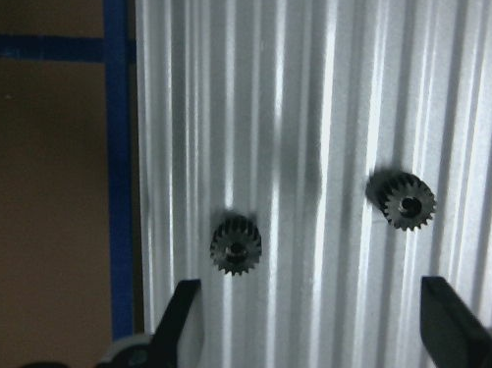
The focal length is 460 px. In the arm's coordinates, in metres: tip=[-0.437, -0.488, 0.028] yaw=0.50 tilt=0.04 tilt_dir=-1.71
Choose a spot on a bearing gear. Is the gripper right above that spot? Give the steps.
Bearing gear: pixel (236, 244)
Spot straight below the gripper: (305, 248)
Error right in the image ≈ -0.029 m
Error up in the image ≈ 0.006 m
Image right, in the arm's axes = (cos(yaw), sin(yaw)) = (cos(0.50), sin(0.50)) = (0.878, 0.479)
Image up, in the arm's axes = (-sin(yaw), cos(yaw)) = (-0.479, 0.878)
Move = error right * image right + error up * image up = -0.029 * (0.878, 0.479) + 0.006 * (-0.479, 0.878) = (-0.028, -0.009) m
Target = tip + move = (-0.437, -0.488) + (-0.028, -0.009) = (-0.465, -0.497) m
Length of the move = sqrt((-0.028)^2 + (-0.009)^2) = 0.029 m
Lined up (within 0.02 m)? 0.029 >= 0.02, so no
